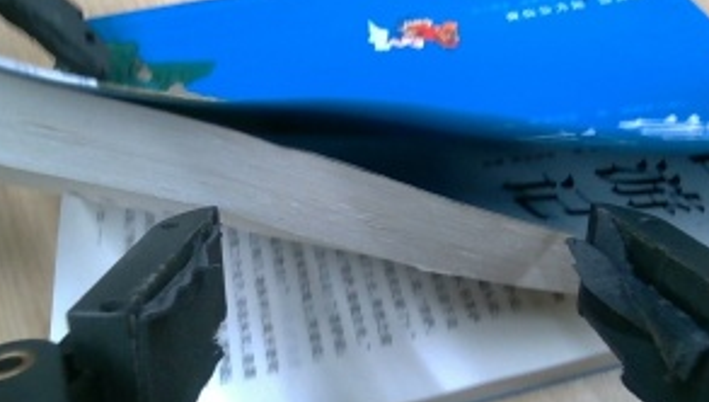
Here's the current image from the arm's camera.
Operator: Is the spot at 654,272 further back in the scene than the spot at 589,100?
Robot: No
